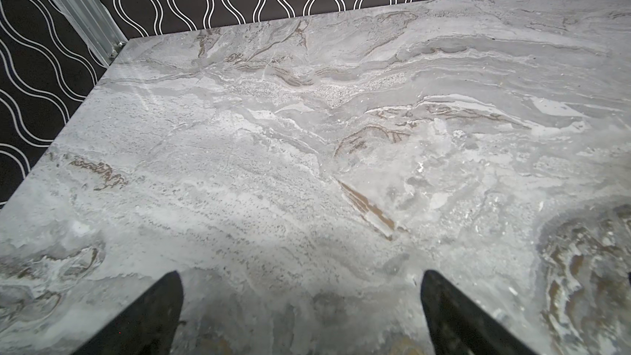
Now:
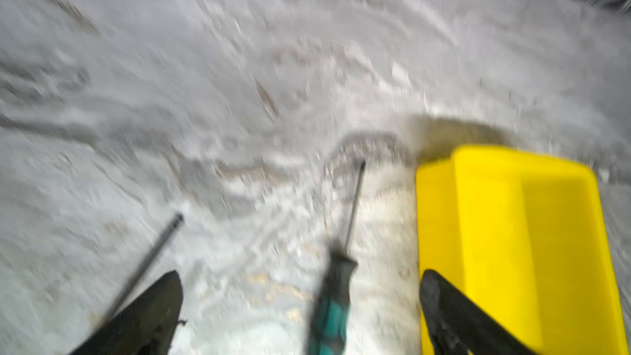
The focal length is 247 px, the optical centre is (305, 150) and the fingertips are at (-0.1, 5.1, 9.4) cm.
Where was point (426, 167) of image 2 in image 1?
out of view
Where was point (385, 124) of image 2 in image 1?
[597, 184]
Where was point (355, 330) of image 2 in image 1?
out of view
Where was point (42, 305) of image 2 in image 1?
out of view
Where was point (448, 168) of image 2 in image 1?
out of view
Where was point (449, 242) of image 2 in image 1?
out of view
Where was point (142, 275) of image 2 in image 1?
out of view
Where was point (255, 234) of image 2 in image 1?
out of view
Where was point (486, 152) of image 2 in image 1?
out of view
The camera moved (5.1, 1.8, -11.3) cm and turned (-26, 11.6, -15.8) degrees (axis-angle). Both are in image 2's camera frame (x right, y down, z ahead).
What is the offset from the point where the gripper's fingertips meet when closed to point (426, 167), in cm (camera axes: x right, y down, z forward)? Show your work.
Match in image 1: out of view, so can't triangulate
Estimated depth ≈ 28.6 cm
Right of the camera = (x - centre x) · depth / focal length = (426 - 305) · 28.6 / 247 = 14.0 cm
Down from the camera = (y - centre y) · depth / focal length = (167 - 150) · 28.6 / 247 = 2.0 cm
From the fingertips = (right, down, depth) - fingertips = (14.0, 2.0, 28.6) - (-0.1, 5.1, 9.4) = (14.1, -3.1, 19.2) cm
Between the fingers? no
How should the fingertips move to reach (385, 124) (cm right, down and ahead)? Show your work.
Match in image 1: (597, 184)
Lens distortion: small
Corrected for the turn = (597, 184) rotated by (26, -11.6, 15.8) degrees = (494, 134)
Disparity in x = 494 - 385 = 109 px
Pixels from centre = 494 - 305 = 189 px
Depth = (focal length · move right - pixels from centre · move ahead) / disparity = (247 · 5.1 - 189 · (-11.3)) / 109 = (1259.7 - (-2135.7)) / 109 = 3395.4 / 109 = 31.2 cm
Right of the camera ≈ 10.2 cm
Down from the camera ≈ -3.1 cm
From the fingertips = (right, down, depth) - fingertips = (10.2, -3.1, 31.2) - (-0.1, 5.1, 9.4) = (10.3, -8.2, 21.8) cm
Between the fingers? no
